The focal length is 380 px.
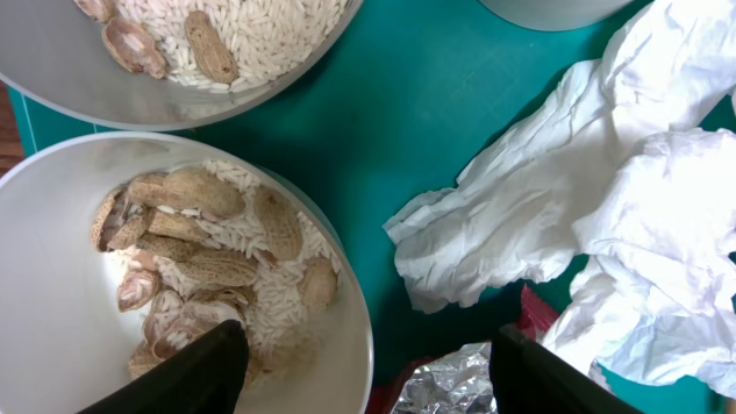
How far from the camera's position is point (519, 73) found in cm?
12.7

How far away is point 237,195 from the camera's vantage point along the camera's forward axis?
129 millimetres

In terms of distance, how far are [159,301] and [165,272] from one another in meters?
0.012

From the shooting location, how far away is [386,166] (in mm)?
136

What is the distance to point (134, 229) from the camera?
0.128 meters

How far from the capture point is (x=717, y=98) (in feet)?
0.375

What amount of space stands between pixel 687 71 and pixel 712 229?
5.0 centimetres

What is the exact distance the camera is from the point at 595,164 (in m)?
0.118

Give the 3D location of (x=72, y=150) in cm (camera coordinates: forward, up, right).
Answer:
(9.3, 1.4, -7.3)

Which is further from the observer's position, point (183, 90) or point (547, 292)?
point (547, 292)

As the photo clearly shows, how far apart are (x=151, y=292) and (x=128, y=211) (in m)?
0.033

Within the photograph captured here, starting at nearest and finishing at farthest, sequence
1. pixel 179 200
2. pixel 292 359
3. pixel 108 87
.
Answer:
pixel 108 87 < pixel 179 200 < pixel 292 359

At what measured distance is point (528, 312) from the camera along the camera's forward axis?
117 mm

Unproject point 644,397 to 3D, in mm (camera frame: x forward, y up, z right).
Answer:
(154, -79, 115)

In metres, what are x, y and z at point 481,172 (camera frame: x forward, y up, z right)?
(0.127, 0.012, 0.038)

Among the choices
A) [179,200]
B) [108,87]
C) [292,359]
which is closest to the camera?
[108,87]

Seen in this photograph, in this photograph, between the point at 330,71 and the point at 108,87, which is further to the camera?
the point at 330,71

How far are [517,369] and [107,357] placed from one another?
0.145 metres

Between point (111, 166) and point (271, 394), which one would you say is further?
point (271, 394)

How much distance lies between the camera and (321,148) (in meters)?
0.136

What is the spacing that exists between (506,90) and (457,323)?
89mm

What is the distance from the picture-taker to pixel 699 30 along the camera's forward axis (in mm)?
104

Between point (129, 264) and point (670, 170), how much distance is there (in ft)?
0.569
